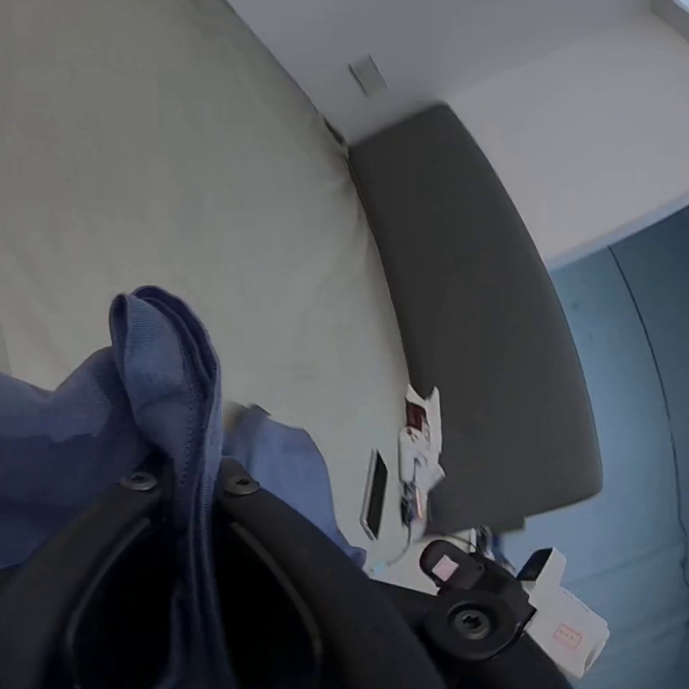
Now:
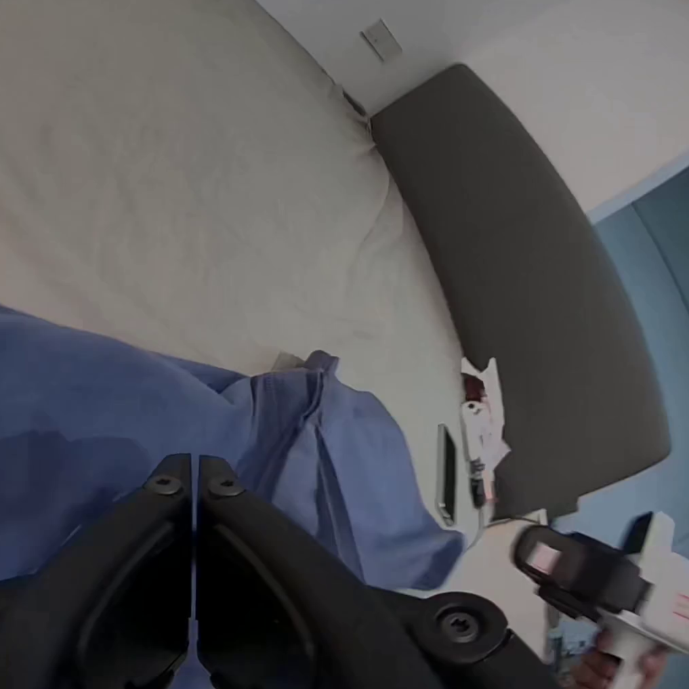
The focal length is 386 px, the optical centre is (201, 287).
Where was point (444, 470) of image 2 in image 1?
[372, 491]
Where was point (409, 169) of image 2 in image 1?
[379, 201]
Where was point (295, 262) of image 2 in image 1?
[252, 323]
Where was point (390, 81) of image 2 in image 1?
[372, 113]
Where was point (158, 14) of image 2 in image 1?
[156, 74]
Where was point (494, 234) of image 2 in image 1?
[451, 274]
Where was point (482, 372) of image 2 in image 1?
[425, 400]
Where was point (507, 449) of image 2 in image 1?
[441, 474]
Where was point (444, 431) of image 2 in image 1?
[376, 456]
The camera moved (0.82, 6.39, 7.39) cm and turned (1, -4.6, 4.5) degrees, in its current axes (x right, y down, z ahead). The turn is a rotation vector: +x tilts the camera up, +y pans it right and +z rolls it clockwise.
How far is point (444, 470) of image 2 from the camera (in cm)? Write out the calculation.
Same point in image 1: (372, 491)
Lens distortion: too large to triangulate
Depth by eye ≈ 44.6 cm
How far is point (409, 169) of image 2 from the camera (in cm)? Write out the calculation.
Same point in image 1: (379, 201)
Lens distortion: too large to triangulate
Depth by eye ≈ 117.4 cm
